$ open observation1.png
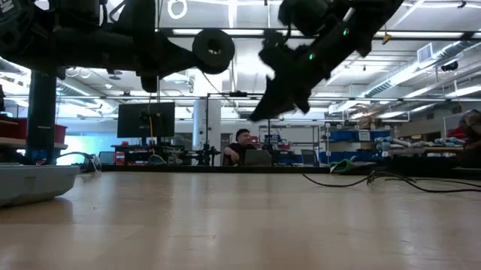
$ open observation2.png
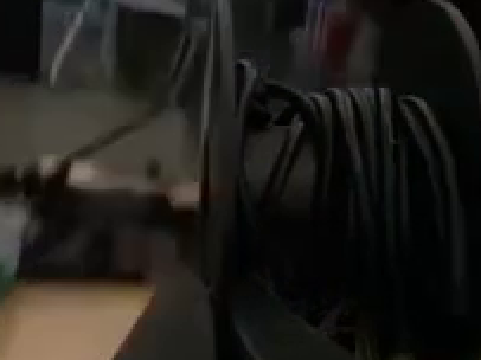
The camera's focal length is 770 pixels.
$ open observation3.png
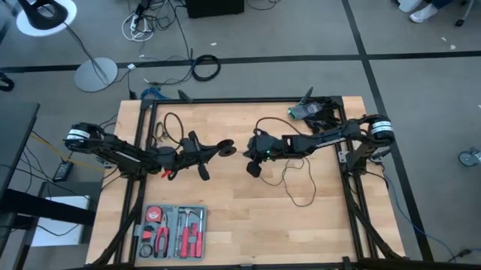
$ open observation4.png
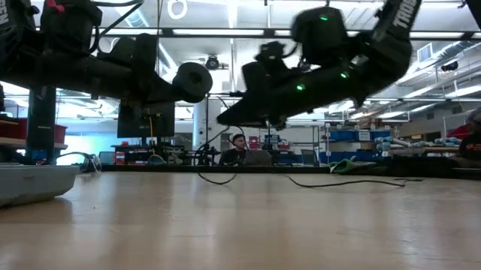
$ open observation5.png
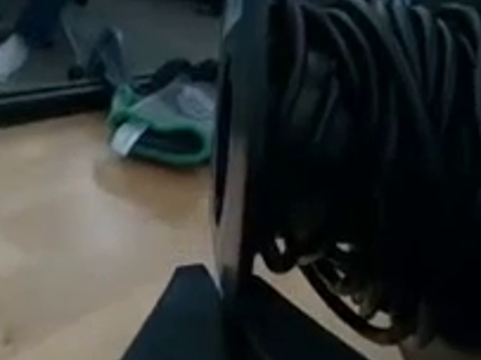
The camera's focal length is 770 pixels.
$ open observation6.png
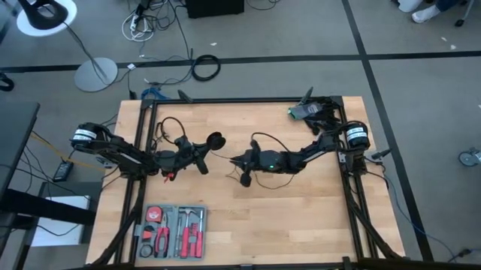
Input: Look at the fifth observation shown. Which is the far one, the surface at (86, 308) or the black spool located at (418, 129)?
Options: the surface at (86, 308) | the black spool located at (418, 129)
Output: the surface at (86, 308)
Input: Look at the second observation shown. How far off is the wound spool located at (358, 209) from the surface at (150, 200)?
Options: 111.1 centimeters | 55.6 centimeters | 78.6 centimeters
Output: 55.6 centimeters
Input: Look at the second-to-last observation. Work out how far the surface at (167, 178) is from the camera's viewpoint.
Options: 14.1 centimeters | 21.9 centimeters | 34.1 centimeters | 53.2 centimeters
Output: 53.2 centimeters
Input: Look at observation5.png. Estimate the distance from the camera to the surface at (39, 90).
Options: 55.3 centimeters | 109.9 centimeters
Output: 55.3 centimeters
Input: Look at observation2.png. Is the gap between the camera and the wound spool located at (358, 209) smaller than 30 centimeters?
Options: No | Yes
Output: Yes
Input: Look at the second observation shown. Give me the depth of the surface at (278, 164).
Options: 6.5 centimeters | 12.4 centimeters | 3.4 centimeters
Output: 12.4 centimeters
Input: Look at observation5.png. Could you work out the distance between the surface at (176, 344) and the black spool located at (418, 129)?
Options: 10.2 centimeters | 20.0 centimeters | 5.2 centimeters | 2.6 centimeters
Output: 5.2 centimeters
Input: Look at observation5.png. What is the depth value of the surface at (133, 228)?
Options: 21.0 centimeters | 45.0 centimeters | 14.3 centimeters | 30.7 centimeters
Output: 45.0 centimeters
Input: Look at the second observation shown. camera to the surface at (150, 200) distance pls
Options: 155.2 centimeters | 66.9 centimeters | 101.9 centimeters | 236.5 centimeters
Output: 66.9 centimeters
